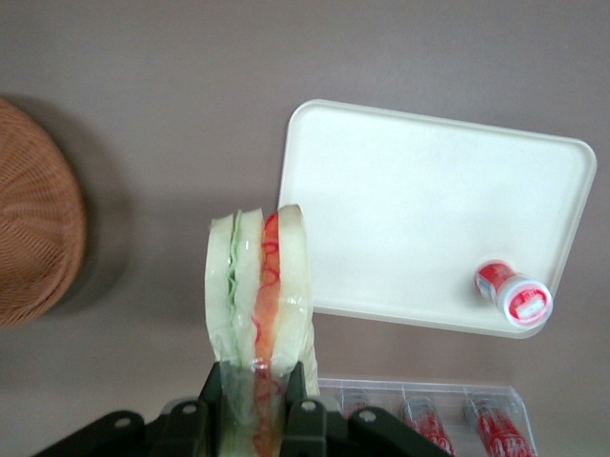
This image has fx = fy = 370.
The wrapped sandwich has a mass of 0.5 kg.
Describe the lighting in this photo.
Soft and slightly dim
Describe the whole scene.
A black gripper holds a wrapped sandwich with white bread and green and red filling above a plain grey surface. A white rectangular tray with a small red and white container on it lies to the right, and part of a round woven basket shows at the left. Red cans or bottles sit in a clear plastic holder along the bottom.
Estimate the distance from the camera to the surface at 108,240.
Looks like 49.4cm.
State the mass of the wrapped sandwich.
The wrapped sandwich has a mass of 0.5 kg.
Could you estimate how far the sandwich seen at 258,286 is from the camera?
About 15.4cm from the camera.
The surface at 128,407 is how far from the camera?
The depth is 56.0cm.
